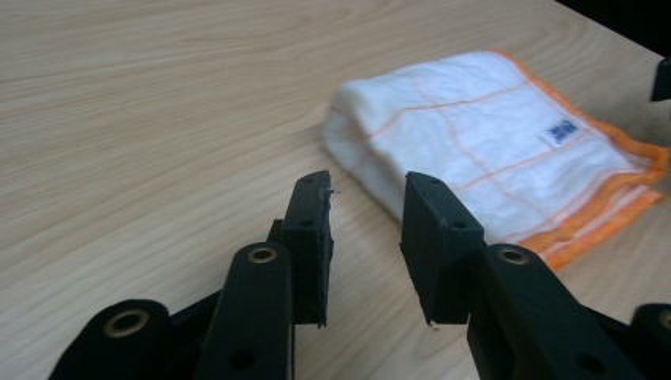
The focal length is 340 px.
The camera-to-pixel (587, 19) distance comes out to 38.1 centimetres.
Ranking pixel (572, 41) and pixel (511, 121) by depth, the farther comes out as pixel (572, 41).
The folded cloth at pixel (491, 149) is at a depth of 17.1 centimetres.
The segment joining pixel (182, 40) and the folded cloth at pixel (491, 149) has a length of 20.1 centimetres.
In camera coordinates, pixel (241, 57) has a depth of 22.2 centimetres.
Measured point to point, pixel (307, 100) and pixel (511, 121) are 11.5 centimetres apart.
